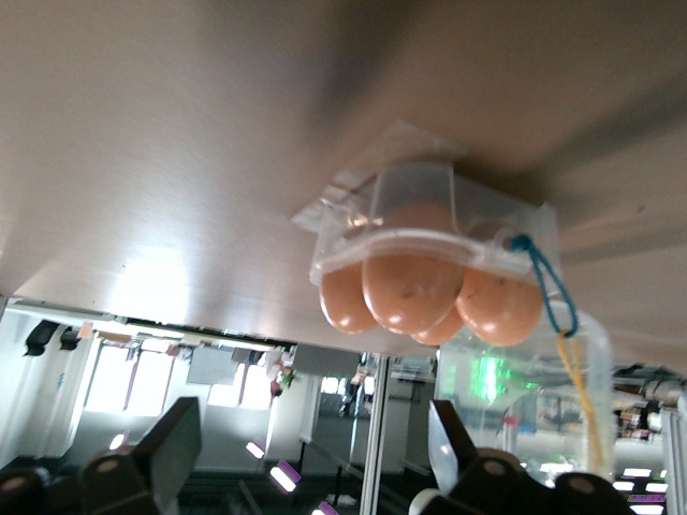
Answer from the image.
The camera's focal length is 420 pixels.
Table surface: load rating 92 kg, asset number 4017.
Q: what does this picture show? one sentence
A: An upside-down view of a robot gripper near a table holding a clear plastic container of brown eggs, with a large room behind it.
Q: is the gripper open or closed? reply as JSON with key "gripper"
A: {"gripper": "open"}
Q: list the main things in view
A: brown eggs, clear plastic containers, blue and yellow bands, table, black gripper fingers
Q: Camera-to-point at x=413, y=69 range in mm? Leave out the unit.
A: 116
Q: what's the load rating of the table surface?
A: The table surface is rated for 92 kg.
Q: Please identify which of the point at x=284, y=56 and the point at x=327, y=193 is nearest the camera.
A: point at x=284, y=56
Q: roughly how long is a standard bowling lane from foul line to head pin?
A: about 18.3 m (60 ft)
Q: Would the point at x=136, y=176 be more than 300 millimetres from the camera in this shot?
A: no
